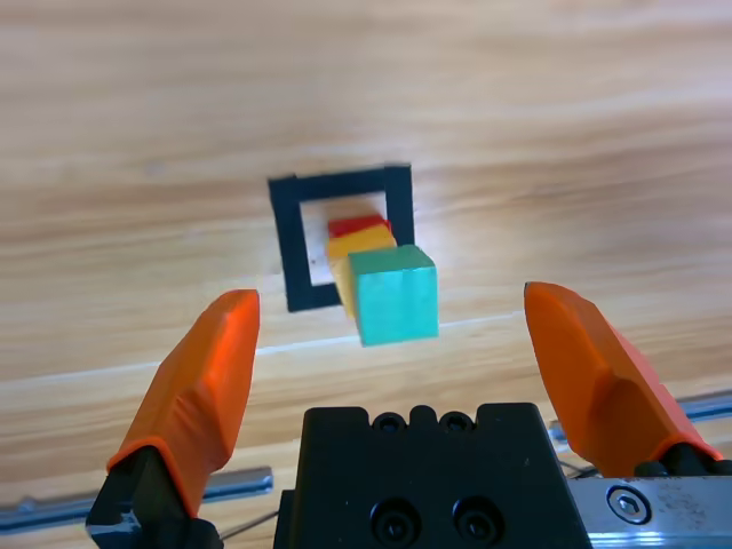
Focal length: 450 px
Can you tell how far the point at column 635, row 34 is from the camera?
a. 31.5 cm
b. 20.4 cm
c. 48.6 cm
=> a
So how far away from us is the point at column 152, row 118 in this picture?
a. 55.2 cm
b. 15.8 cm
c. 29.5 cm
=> c
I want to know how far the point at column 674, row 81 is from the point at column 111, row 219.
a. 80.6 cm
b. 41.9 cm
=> b
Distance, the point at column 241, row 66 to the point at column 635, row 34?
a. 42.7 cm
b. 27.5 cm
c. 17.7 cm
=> b
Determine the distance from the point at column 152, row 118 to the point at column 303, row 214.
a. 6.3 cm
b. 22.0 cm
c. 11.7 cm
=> c
